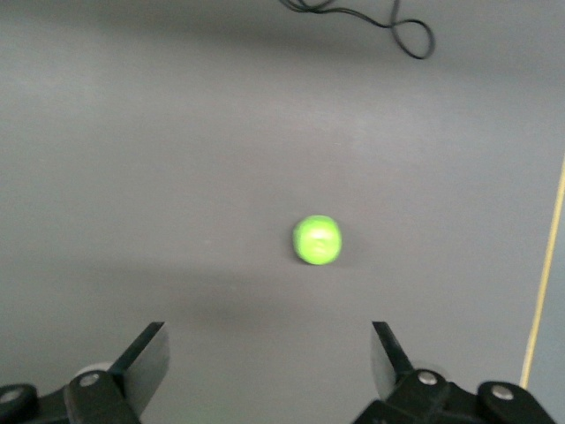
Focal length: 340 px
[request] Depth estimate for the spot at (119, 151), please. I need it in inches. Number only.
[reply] 21.2
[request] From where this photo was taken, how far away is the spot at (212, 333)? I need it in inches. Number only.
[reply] 22.6
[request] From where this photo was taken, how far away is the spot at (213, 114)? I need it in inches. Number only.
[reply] 21.0
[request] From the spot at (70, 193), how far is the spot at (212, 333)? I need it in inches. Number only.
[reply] 12.8
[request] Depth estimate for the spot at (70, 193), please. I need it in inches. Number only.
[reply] 21.5
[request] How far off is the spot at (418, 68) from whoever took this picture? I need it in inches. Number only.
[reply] 20.9
